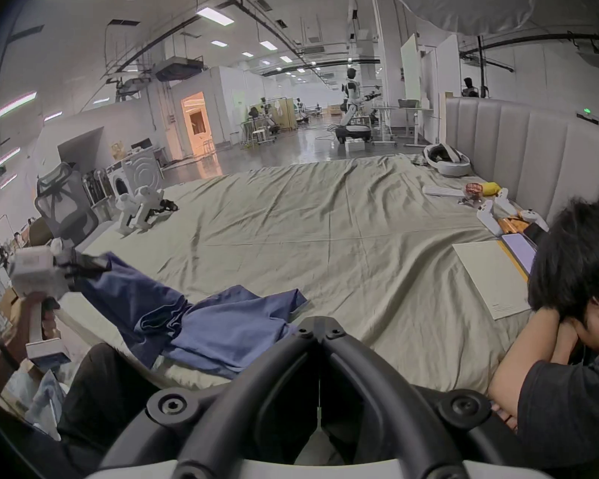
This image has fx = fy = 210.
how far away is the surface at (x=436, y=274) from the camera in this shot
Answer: ~35.0cm
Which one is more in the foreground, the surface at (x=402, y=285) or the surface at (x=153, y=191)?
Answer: the surface at (x=402, y=285)
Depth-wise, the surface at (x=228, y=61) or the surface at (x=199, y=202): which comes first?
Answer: the surface at (x=199, y=202)
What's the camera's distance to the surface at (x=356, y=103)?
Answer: ~338.8cm
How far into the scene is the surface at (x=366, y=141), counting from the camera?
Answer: ~362.8cm
